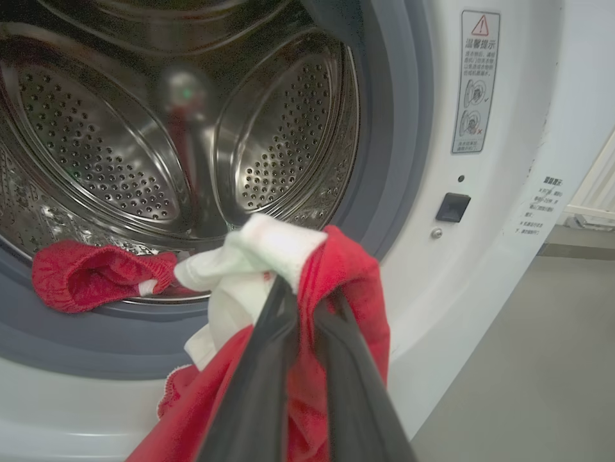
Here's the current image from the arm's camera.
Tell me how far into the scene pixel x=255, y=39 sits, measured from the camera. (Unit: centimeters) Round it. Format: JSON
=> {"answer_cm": 39}
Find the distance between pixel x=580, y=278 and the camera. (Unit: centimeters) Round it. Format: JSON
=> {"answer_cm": 125}
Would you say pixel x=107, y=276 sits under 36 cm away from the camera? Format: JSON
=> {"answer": true}
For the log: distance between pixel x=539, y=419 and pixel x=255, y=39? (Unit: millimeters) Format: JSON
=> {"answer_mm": 885}
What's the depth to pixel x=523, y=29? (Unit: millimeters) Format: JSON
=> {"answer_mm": 177}
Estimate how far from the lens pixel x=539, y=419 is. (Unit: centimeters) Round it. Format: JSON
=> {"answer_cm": 65}
